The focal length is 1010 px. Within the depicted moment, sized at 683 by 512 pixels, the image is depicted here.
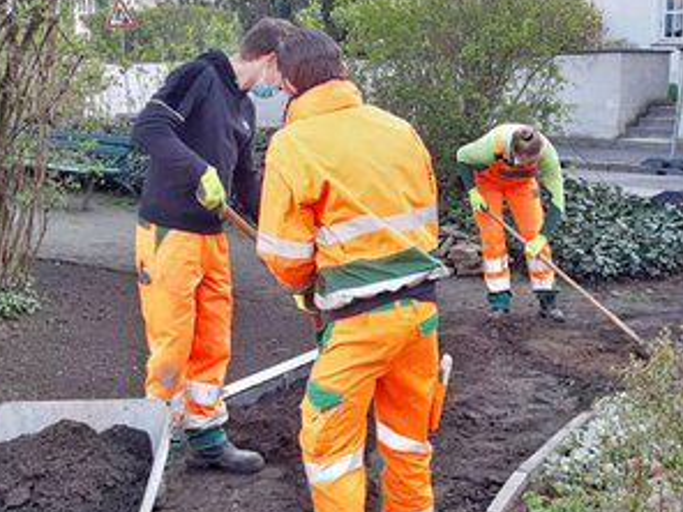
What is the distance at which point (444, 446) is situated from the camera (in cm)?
462

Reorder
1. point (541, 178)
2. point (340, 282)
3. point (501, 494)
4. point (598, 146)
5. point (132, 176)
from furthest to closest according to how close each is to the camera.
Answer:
point (598, 146)
point (132, 176)
point (541, 178)
point (501, 494)
point (340, 282)

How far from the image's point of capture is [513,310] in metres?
7.14

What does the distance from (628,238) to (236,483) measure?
4.97 meters

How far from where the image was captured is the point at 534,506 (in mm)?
3726

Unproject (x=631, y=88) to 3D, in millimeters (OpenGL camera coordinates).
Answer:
(4913, 2843, -16882)

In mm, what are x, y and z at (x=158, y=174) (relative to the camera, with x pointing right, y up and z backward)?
(-738, 332, -4213)

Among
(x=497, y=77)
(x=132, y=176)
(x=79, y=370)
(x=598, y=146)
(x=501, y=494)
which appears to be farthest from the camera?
(x=598, y=146)

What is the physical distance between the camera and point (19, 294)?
7.01 m

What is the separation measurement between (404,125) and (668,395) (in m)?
1.19

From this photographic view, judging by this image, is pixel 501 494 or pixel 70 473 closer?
pixel 70 473

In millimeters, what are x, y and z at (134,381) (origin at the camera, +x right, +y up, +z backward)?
(-1143, -703, -5789)

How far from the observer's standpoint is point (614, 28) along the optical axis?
72.6 ft

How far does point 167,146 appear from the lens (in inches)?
165

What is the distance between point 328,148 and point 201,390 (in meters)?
1.65

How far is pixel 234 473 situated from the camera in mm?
4372

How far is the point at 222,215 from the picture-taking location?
14.1 feet

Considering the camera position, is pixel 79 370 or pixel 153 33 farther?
pixel 153 33

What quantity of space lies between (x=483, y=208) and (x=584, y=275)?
152cm

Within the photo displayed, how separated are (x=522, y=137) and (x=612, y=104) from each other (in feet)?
35.8

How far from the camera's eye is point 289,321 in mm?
6969

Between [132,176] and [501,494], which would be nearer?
[501,494]

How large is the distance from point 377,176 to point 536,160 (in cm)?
365
